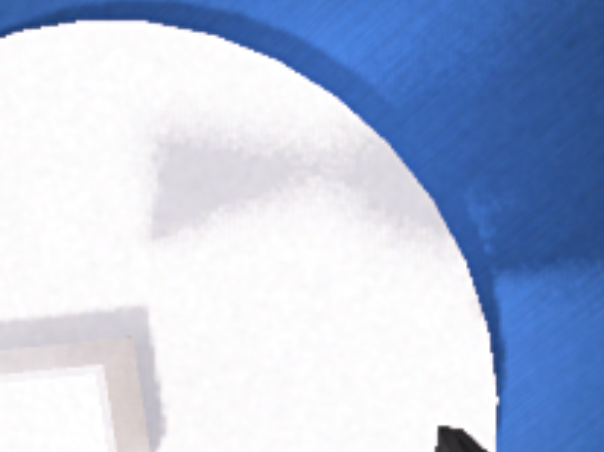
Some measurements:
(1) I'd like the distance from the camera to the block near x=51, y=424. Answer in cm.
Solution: Maybe 18.7 cm.
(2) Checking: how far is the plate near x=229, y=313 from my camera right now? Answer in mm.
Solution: Approximately 206 mm.
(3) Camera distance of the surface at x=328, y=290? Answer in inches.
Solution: That's 7.9 in.
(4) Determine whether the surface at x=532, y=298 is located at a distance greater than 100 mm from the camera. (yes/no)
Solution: yes
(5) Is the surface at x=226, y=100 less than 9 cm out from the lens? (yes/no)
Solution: no
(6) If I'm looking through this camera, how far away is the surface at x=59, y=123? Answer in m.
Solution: Somewhere near 0.196 m.
